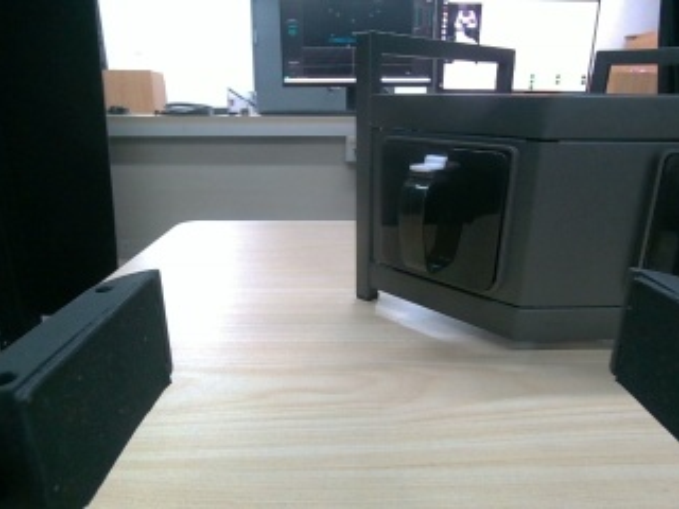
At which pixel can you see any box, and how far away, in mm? (576, 213), 220mm
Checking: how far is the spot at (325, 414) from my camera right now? ~196mm
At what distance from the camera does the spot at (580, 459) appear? ~169mm
